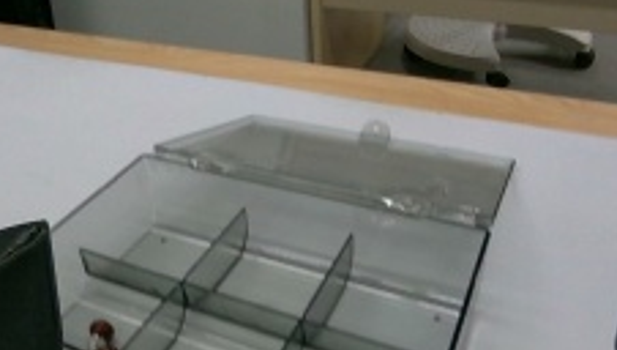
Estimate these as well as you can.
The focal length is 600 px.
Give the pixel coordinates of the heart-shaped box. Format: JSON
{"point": null}
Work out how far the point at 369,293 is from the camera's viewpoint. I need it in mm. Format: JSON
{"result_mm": 283}
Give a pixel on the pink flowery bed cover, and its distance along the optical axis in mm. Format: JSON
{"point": null, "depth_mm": null}
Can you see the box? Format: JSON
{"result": true}
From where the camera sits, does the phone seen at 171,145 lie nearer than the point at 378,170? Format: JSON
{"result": null}
